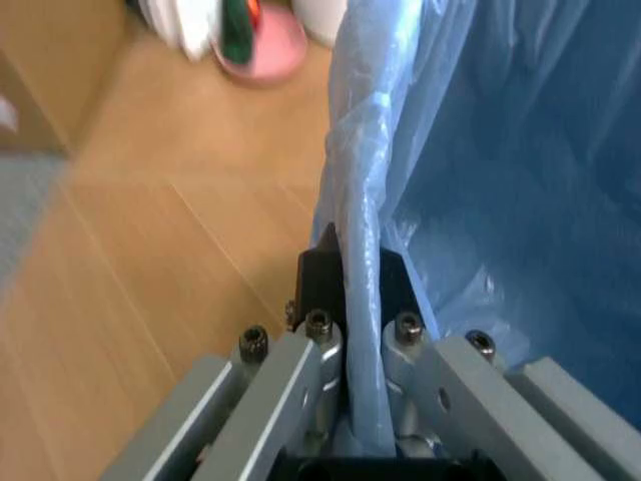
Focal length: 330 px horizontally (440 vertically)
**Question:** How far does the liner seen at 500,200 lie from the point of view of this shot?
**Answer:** ~22 cm

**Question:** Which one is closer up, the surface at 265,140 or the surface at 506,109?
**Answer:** the surface at 506,109

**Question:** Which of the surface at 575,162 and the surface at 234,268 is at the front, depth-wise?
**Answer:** the surface at 575,162

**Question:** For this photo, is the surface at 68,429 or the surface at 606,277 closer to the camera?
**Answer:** the surface at 606,277

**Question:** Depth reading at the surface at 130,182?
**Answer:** ~57 cm

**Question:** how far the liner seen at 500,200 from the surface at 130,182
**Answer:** ~58 cm

